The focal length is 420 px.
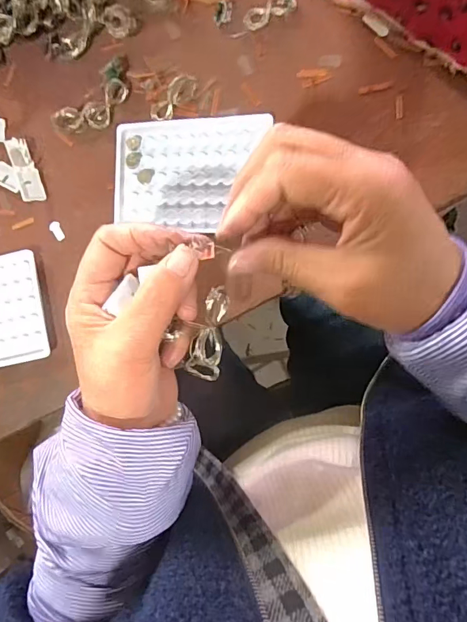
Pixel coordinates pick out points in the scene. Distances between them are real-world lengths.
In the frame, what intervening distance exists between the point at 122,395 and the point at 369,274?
0.468 ft

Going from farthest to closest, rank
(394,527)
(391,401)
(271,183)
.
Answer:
(391,401)
(394,527)
(271,183)

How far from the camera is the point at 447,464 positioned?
9.78 inches

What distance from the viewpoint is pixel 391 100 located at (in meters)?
0.360

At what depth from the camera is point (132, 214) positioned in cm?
36.4

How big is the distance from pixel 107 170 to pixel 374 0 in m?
0.250

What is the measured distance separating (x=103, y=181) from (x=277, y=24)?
19.1cm

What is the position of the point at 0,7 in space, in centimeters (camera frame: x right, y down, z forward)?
(-19.6, -25.1, 36.2)

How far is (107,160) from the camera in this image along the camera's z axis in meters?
0.369

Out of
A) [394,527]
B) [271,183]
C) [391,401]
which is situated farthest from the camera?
[391,401]

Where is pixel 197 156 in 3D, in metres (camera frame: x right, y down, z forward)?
(-0.032, -0.128, 0.366)

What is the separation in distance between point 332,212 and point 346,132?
19.1 cm

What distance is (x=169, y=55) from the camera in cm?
38.4

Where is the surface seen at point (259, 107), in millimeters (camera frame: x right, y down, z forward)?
(20, -165, 366)

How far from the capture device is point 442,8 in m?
0.357

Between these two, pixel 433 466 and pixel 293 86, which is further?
pixel 293 86

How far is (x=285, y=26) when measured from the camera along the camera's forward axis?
1.223 ft

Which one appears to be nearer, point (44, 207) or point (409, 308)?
point (409, 308)

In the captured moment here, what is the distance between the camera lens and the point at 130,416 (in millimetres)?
233

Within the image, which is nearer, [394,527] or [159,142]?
[394,527]

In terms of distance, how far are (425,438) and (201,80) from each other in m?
0.331

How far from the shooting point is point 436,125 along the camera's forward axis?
1.170ft

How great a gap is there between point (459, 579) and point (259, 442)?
9.58 inches
